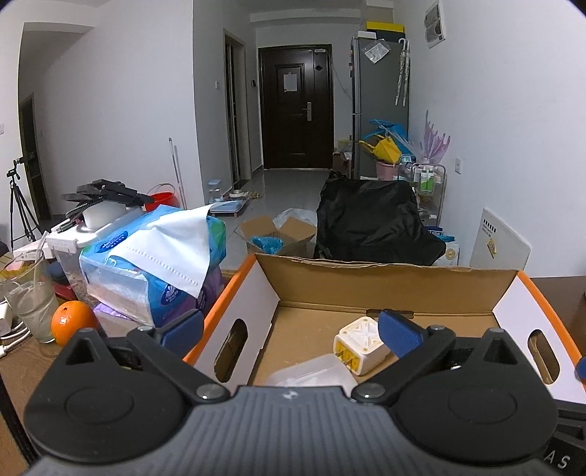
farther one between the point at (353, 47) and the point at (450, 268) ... the point at (353, 47)
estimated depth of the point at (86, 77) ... 6.3 feet
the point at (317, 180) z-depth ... 12.1 feet
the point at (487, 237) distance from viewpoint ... 3.4 feet
